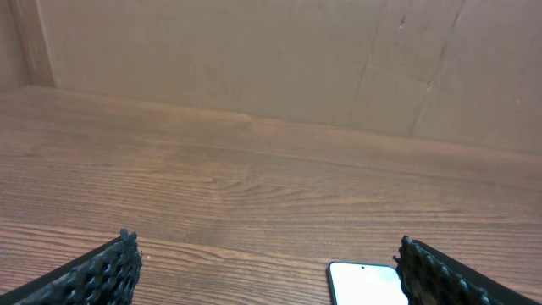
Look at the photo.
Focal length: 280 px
In the plane normal to the approach direction, the tool must move to align with the phone at (364, 284) by 9 centimetres to the right and 17 centimetres down.
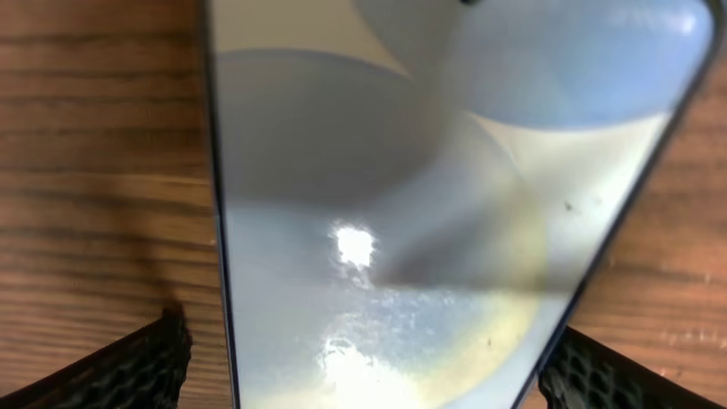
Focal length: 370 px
In the plane normal to the approach direction, the tool must move to align with the phone at (440, 130) by 1 centimetre to the right and 6 centimetres up.
